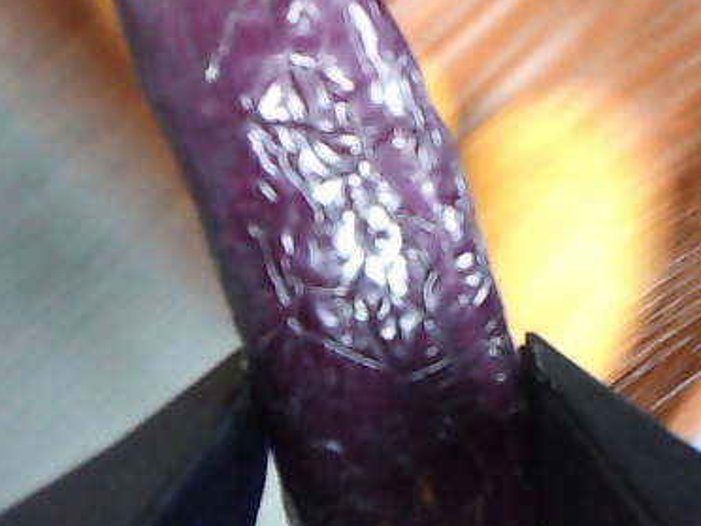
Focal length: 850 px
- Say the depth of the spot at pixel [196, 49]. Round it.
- 0.10 meters.
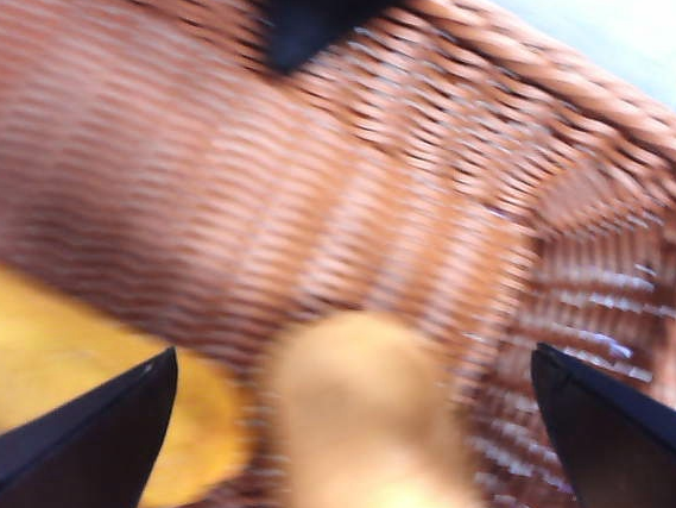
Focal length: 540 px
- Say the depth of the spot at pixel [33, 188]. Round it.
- 0.20 meters.
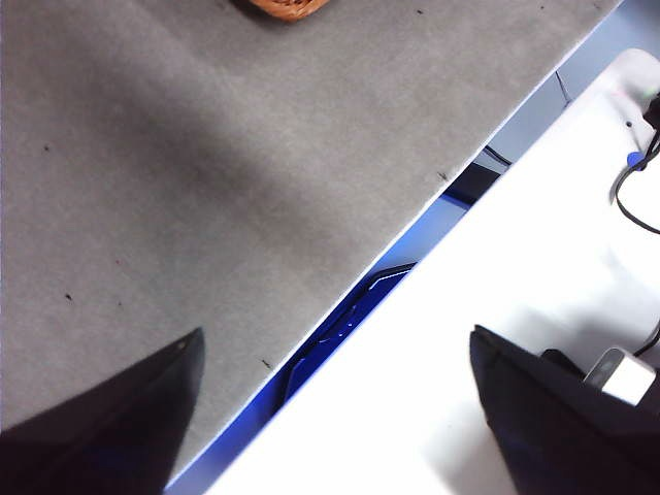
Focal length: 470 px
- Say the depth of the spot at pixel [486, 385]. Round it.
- 0.12 meters.
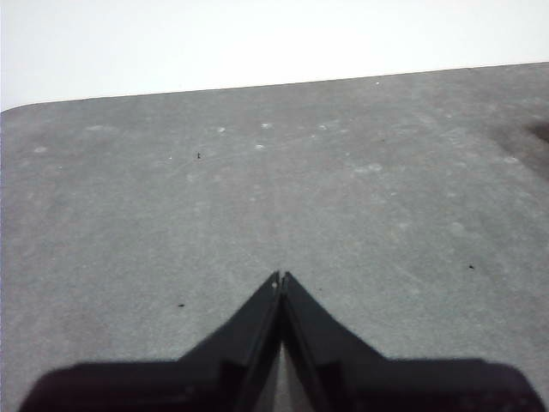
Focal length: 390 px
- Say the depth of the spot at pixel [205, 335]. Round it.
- 0.25 meters.
